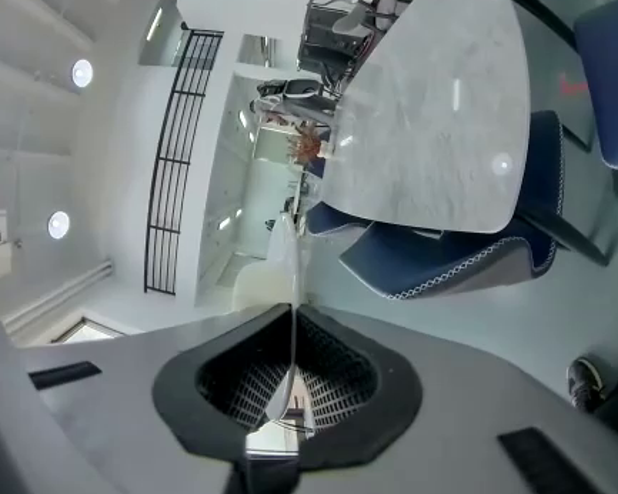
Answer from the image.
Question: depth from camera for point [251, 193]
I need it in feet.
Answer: 22.7 feet

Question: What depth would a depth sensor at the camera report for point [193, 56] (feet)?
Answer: 10.3 feet

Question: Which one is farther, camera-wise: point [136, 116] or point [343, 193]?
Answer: point [136, 116]

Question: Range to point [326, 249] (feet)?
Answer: 12.3 feet

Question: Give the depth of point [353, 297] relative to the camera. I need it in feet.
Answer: 7.9 feet

